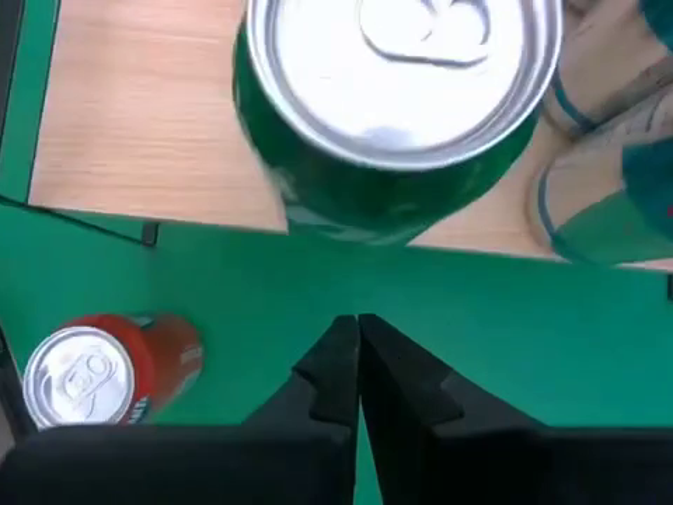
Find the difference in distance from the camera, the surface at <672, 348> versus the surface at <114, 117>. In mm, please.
147 millimeters.
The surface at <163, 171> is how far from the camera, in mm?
203 millimeters.
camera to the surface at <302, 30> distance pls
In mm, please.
79 millimeters.
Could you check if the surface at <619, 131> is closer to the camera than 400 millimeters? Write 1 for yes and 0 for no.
1
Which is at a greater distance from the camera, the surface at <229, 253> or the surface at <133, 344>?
The surface at <229, 253>.
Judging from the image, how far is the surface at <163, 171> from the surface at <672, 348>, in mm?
379 millimeters.
